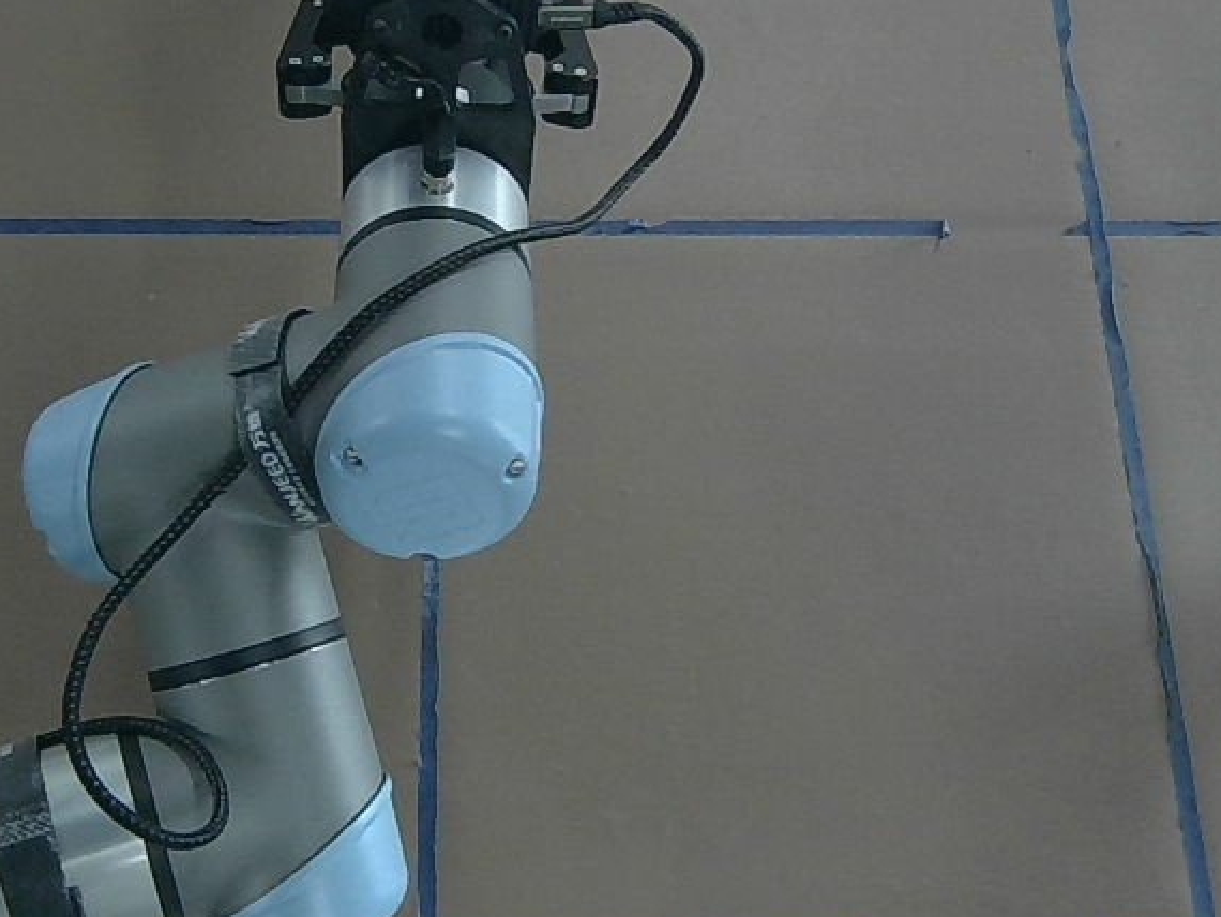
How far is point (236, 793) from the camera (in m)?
0.522
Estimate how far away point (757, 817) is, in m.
0.784
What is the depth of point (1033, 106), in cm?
93.2
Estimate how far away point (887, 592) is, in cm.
82.1
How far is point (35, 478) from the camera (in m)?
0.552
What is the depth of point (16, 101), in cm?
93.0
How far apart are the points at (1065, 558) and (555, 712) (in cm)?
29.6
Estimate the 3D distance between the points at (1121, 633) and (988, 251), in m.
0.234
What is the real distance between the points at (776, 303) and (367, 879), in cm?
47.2
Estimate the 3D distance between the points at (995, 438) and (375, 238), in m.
0.460
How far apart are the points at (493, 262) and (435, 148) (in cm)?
5.2
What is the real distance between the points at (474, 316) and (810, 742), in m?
0.390
